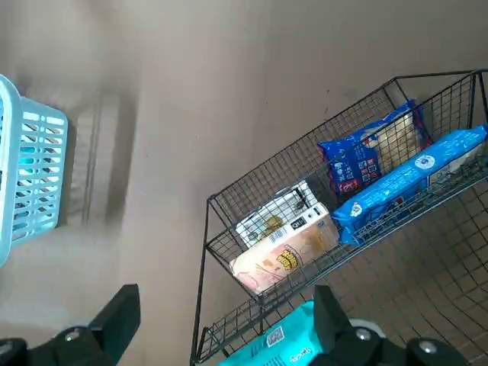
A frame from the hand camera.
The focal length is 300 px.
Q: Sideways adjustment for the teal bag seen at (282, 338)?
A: Maybe 0.038 m right.
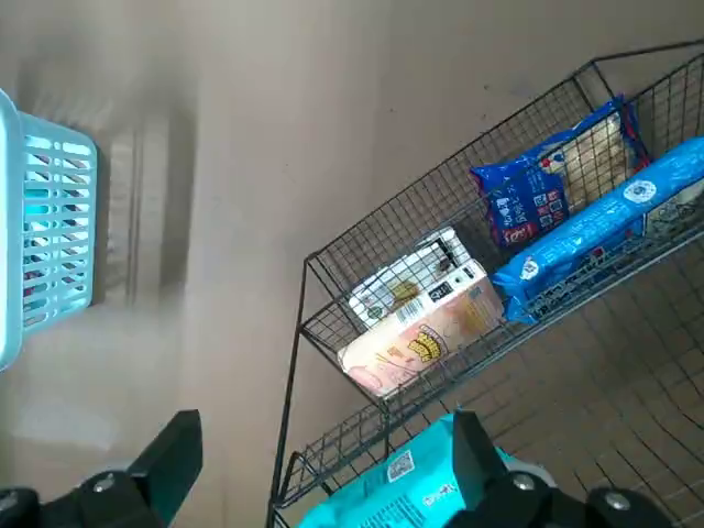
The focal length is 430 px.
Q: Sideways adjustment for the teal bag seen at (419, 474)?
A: Maybe 0.041 m right.
